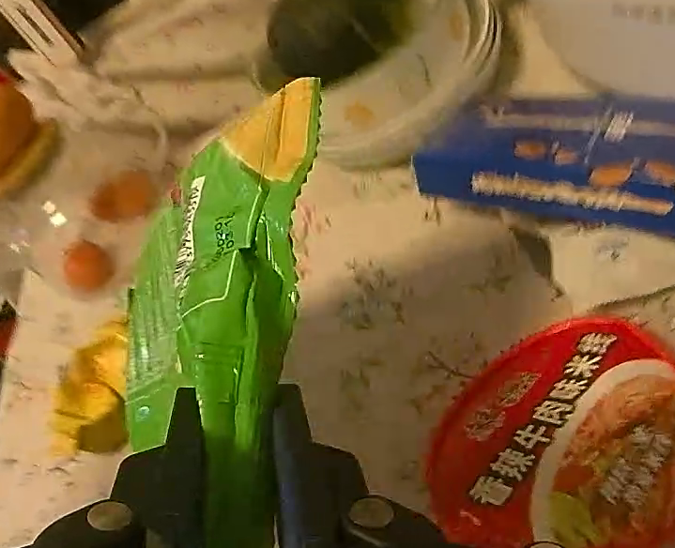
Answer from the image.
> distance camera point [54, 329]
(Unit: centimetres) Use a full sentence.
The estimated depth of point [54, 329] from the camera is 46.2 centimetres.
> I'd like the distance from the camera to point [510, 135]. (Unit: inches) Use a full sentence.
The distance between the lens and point [510, 135] is 10.6 inches.
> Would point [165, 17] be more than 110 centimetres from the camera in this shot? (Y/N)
N
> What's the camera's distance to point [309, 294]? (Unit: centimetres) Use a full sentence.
Seen from the camera, point [309, 294] lies at a depth of 34.4 centimetres.
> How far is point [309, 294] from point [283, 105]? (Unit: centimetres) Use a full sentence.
From point [309, 294] to point [283, 105] it is 21.4 centimetres.
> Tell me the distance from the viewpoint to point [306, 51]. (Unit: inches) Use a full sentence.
Point [306, 51] sits 13.0 inches from the camera.
